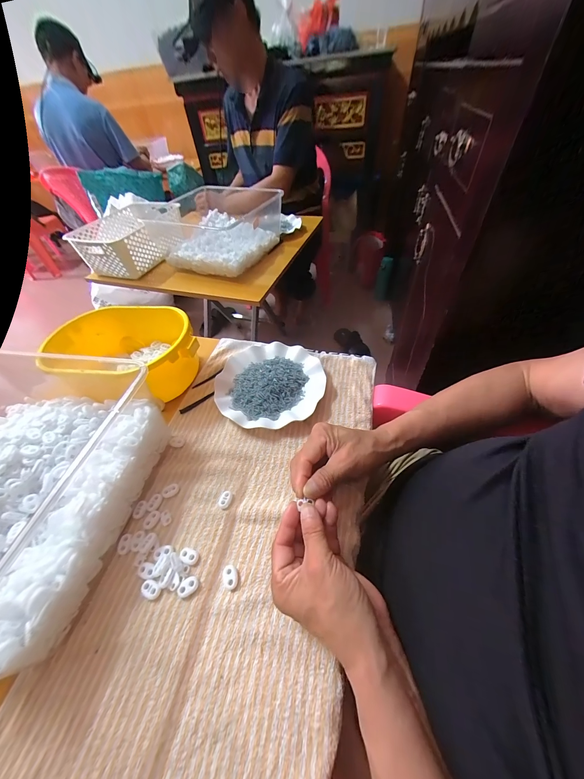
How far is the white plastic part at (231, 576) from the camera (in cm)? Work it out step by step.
Opposite edges: (230, 564), (230, 591)
True span ≈ 3.0 cm
Span in the image = 591 - 564 = 27 px
Focal length ≈ 270 px
Distance from the camera = focal length × true span / span in the image = 270 × 3.0 / 27 = 30.0 cm
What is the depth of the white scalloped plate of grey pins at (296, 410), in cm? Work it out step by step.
Opposite edges: (214, 383), (326, 383)
True span ≈ 19.1 cm
Span in the image = 326 - 214 = 112 px
Distance from the camera = focal length × true span / span in the image = 270 × 19.1 / 112 = 46.0 cm
